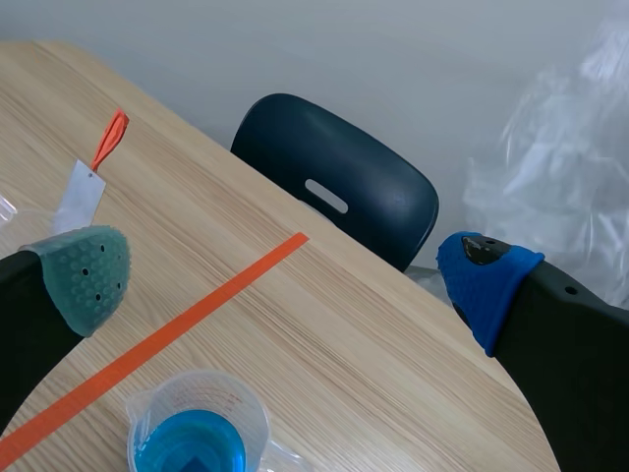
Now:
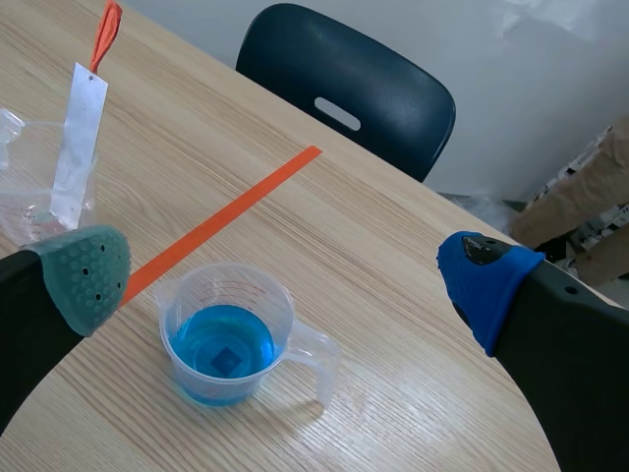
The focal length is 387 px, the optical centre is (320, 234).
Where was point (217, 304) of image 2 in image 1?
[191, 409]
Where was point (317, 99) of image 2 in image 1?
[308, 181]
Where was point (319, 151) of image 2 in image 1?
[306, 239]
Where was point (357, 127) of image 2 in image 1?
[344, 210]
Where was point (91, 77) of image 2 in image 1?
[91, 174]
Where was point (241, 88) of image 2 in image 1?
[235, 171]
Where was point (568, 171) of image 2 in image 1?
hidden
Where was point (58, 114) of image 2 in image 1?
[52, 190]
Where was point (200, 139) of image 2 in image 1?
[190, 221]
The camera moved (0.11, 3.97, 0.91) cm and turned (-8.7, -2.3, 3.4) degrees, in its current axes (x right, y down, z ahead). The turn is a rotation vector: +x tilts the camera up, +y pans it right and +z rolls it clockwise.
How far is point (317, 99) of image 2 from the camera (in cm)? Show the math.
Same point in image 1: (308, 181)
Lens distortion: small
Without the rotation = (308, 181) rotated by (8.7, 2.3, -3.4) degrees = (318, 120)
Parallax in y = 120 - 99 = 21 px
Pixels from centre = 120 - 234 = -114 px
Depth = (focal length * move down - pixels from centre * move ahead) / parallax = (387 * 3.97 - (-114) * 0.91) / 21 = (1536.39 - (-103.74)) / 21 = 1640.13 / 21 = 78.1 cm
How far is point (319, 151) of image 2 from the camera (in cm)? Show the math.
Same point in image 1: (306, 239)
Lens distortion: small
Without the rotation = (306, 239) rotated by (8.7, 2.3, -3.4) degrees = (320, 180)
Parallax in y = 180 - 151 = 29 px
Pixels from centre = 180 - 234 = -54 px
Depth = (focal length * move down - pixels from centre * move ahead) / parallax = (387 * 3.97 - (-54) * 0.91) / 29 = (1536.39 - (-49.14)) / 29 = 1585.53 / 29 = 54.7 cm
